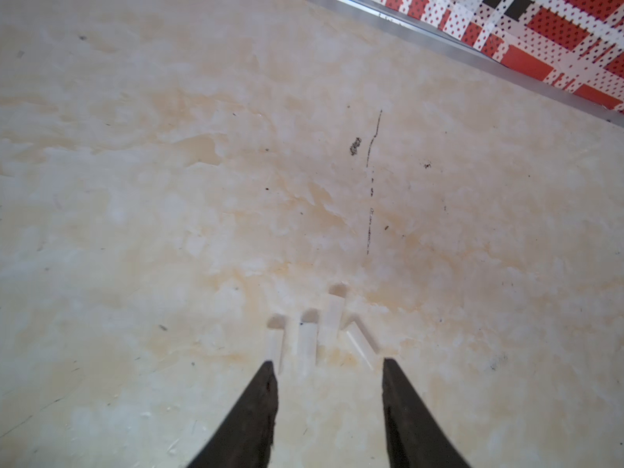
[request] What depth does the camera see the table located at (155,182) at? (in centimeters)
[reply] I'd say 23.2 cm.
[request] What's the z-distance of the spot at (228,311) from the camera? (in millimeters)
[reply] About 218 mm.
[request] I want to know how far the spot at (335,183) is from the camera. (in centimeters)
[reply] Looks like 25.1 cm.
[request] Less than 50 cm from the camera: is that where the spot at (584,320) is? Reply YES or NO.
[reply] YES
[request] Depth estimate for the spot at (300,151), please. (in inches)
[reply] I'd estimate 10.0 in.
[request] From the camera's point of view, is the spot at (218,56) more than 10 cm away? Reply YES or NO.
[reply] YES
